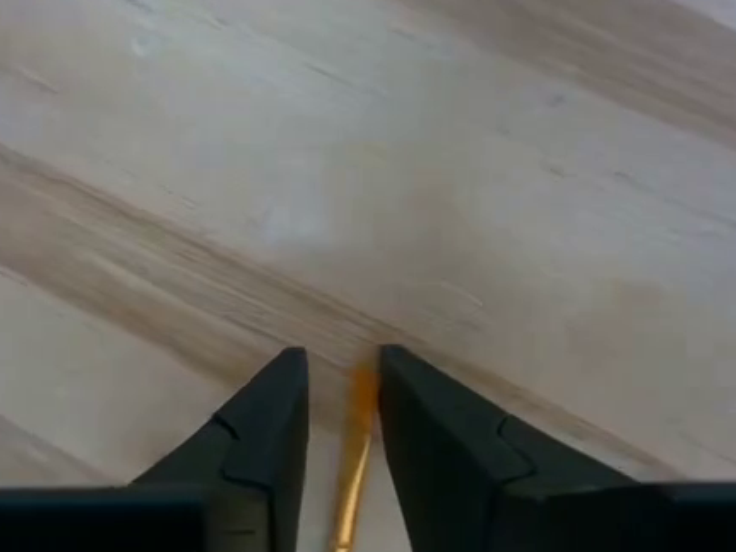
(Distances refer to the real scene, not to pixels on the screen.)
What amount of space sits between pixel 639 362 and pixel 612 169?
0.034 m

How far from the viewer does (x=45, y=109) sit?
9.3cm

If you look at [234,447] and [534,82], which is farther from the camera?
[534,82]

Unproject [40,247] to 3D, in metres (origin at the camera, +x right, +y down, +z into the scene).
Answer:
(-0.061, -0.005, 0.097)

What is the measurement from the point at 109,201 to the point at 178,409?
4.1cm

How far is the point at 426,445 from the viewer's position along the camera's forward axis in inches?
3.06

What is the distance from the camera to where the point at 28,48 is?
0.298 ft

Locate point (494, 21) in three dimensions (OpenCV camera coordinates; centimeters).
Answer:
(2.0, -4.1, 9.2)

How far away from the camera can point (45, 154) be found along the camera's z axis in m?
0.094

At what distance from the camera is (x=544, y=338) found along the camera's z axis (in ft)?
0.330

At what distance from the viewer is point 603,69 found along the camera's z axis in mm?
93

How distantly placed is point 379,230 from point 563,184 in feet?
0.102

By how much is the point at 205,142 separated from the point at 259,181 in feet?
0.038

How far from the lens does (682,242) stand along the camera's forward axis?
98 millimetres

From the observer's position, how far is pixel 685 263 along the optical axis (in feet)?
0.324

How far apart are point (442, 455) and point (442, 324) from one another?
3.1 centimetres

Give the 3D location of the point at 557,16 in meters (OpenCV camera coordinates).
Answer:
(0.030, -0.041, 0.092)

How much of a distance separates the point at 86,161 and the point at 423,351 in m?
0.070

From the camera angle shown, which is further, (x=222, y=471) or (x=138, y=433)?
(x=138, y=433)

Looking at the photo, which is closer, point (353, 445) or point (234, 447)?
point (234, 447)

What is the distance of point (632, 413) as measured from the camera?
4.06 inches
